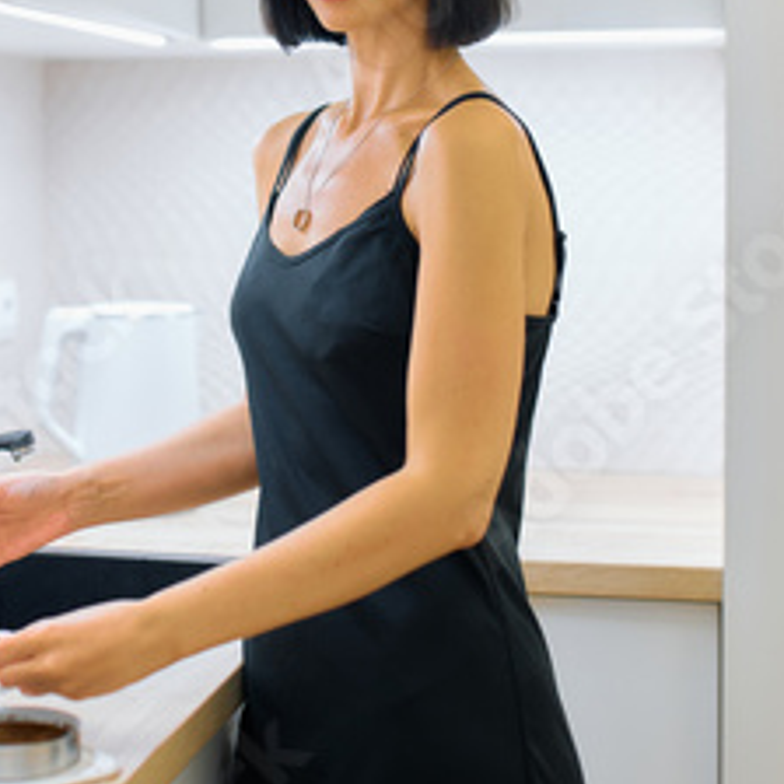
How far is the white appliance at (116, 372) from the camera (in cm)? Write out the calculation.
Edge pixels: (34, 386), (200, 386)
Real size ~ 21.0 cm
Size in pixels = 200 - 34 = 166 px
Focal length ~ 1690 px
Depth = focal length * real size / size in pixels = 1690 * 21.0 / 166 = 213.8 cm
